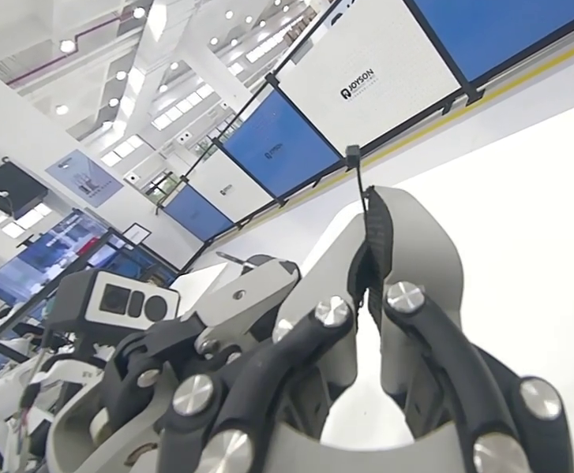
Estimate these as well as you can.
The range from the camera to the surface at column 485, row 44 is 187 centimetres.
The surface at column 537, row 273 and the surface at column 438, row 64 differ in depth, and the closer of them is the surface at column 537, row 273.
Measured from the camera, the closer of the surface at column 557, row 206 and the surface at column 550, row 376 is the surface at column 550, row 376.
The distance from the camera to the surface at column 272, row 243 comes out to 330 centimetres.
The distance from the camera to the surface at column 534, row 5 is 160 centimetres.
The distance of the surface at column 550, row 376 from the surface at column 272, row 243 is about 311 centimetres.
